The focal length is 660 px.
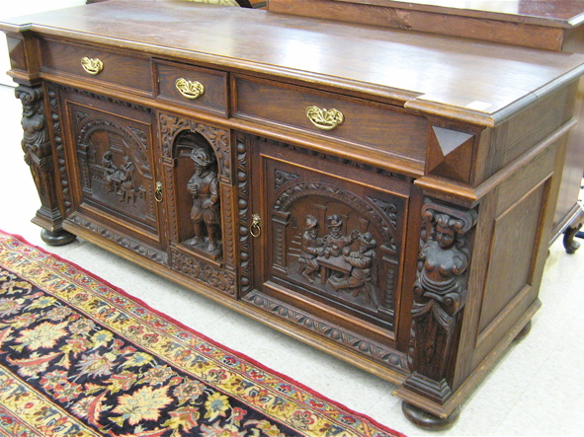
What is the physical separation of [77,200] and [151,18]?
2.51 feet

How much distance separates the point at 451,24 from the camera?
197 cm

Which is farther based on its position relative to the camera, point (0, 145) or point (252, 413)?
point (0, 145)

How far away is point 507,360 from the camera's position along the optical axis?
2.01 meters

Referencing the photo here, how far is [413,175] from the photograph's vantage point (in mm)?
1532

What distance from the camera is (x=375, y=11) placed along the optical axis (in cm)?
213

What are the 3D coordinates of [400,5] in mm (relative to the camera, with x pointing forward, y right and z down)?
(2054, 338, -663)

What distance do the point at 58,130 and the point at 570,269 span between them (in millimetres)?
1991

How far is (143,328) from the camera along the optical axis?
2135mm

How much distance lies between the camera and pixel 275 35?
6.70ft

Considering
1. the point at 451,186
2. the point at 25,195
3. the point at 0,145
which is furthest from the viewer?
the point at 0,145

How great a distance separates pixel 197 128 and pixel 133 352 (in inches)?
27.9

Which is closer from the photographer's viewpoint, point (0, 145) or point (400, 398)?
point (400, 398)

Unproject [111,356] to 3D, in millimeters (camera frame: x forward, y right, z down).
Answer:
(1999, -546, 418)

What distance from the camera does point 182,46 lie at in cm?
190

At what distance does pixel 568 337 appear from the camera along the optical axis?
6.94 ft

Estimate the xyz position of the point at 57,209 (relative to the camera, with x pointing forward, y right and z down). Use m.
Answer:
(2.63, -0.93, -0.04)

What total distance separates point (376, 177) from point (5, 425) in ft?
3.82

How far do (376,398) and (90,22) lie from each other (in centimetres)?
158

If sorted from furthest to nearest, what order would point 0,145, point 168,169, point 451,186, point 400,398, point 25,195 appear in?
point 0,145 > point 25,195 > point 168,169 > point 400,398 > point 451,186

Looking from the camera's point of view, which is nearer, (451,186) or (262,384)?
(451,186)

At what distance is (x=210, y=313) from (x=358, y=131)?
36.4 inches

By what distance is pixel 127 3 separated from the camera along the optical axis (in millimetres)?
2655
